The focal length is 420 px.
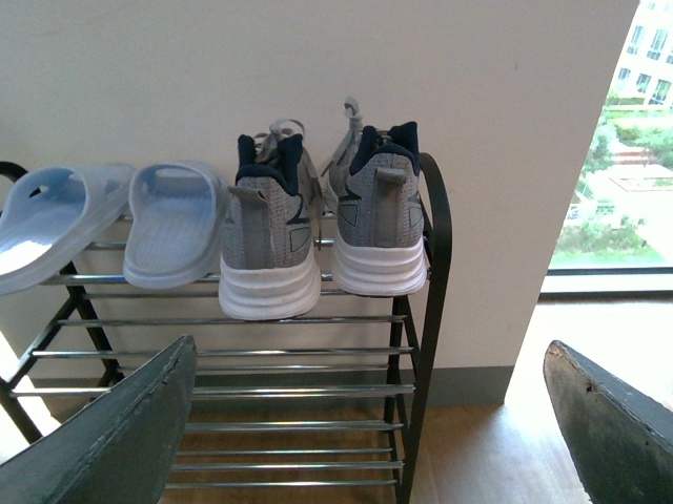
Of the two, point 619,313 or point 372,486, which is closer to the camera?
point 372,486

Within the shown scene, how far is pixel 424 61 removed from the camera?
47.9 cm

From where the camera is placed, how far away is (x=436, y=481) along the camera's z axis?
750 millimetres

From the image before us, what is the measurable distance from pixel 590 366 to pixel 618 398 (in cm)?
1.0

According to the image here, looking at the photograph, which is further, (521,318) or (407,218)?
(521,318)

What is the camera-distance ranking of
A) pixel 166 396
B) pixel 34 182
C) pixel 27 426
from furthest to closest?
pixel 27 426, pixel 34 182, pixel 166 396

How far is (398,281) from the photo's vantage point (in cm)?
32.0

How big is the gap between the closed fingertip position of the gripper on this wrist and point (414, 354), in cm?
44.1

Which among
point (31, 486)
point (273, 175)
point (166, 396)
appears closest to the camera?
point (31, 486)

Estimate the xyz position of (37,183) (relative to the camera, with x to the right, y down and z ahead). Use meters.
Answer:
(-0.303, -0.075, 0.420)

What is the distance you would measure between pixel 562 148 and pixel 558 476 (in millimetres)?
591

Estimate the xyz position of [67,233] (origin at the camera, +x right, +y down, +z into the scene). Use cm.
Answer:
(-24.3, -2.1, 37.4)

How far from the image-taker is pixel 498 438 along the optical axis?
2.706 ft

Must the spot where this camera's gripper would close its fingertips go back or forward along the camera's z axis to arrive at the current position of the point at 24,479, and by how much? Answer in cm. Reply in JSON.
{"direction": "back", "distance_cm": 4.2}

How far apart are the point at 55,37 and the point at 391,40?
14.53 inches

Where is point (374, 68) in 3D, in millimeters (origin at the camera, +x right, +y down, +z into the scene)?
(44, -217, 481)

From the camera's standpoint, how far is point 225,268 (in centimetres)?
32.7

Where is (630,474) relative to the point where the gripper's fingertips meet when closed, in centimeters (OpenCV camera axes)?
(4.4, 1.6, -2.7)

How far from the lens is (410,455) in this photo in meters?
0.56

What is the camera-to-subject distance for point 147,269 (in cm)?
35.8

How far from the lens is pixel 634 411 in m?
0.07

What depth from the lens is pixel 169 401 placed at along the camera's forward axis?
8.4 cm

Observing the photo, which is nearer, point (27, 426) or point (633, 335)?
point (27, 426)

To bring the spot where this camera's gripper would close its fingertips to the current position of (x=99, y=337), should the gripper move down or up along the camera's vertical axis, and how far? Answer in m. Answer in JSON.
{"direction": "down", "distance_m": 0.111}

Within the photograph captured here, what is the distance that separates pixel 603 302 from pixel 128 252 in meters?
1.27

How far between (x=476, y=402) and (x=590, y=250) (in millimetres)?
616

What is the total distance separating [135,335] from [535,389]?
834 mm
